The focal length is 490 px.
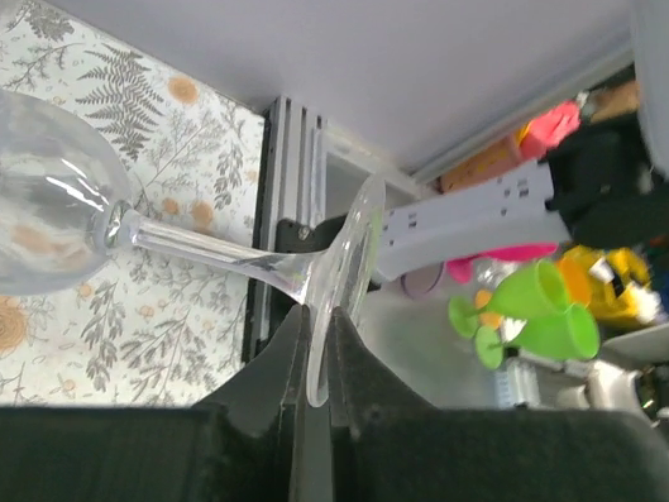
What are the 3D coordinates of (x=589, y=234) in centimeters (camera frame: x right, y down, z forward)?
(20.4, -1.3, 39.2)

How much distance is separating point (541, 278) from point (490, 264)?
0.745ft

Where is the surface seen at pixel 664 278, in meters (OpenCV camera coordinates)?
(2.665, 0.225, 3.955)

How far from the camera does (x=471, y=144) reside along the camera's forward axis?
82.0cm

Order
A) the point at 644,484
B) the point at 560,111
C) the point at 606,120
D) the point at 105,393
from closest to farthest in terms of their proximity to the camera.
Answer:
the point at 644,484 < the point at 606,120 < the point at 105,393 < the point at 560,111

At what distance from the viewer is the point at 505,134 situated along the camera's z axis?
79.3 centimetres

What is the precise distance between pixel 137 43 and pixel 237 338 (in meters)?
0.40

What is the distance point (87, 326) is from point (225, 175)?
10.20 inches

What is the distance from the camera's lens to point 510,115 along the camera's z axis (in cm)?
76.2

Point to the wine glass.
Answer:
(36, 201)

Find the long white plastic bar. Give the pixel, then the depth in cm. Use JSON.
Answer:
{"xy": [466, 214], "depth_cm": 43.9}

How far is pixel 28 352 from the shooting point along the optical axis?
1.378 ft

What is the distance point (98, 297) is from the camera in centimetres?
47.4

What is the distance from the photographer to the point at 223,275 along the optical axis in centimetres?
57.4

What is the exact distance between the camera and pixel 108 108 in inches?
21.95

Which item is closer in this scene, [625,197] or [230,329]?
[625,197]

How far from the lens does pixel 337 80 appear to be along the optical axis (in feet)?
2.38

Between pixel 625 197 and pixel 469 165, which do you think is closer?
pixel 625 197

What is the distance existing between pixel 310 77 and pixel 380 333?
0.39 m
